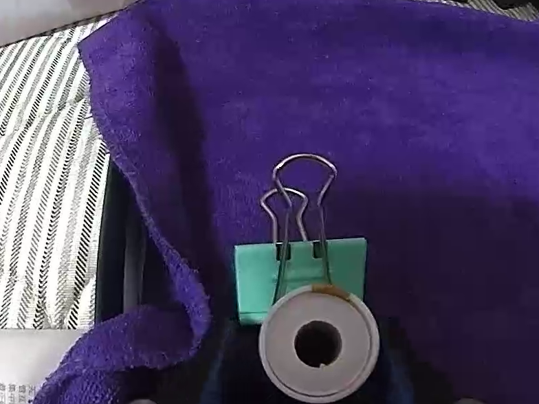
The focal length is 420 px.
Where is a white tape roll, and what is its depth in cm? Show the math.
Pixel: (320, 339)
Endpoints: (259, 344), (379, 344)
Apparent size = 379 - 259 = 120 px
Real size ~ 2.9 cm
Depth = focal length * real size / apparent size = 420 * 2.9 / 120 = 10.2 cm
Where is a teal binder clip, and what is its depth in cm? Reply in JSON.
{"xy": [278, 267], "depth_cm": 12.5}
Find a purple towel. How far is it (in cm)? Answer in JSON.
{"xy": [466, 128], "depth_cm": 19.9}
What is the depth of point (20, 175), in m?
0.158
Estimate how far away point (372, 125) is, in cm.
19.0
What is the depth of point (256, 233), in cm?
15.1
